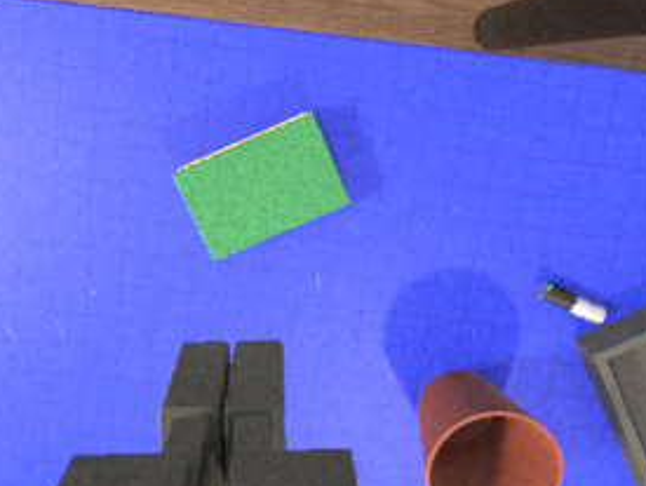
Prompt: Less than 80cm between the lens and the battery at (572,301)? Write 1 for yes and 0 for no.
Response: 1

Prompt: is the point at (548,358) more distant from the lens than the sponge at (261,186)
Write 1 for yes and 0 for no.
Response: 1

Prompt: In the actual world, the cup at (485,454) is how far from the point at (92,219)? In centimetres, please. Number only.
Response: 34.4

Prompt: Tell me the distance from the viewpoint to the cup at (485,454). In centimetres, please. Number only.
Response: 47.4

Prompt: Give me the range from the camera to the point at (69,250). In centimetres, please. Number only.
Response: 42.7

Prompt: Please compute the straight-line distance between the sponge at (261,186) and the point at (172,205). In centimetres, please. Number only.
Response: 7.4

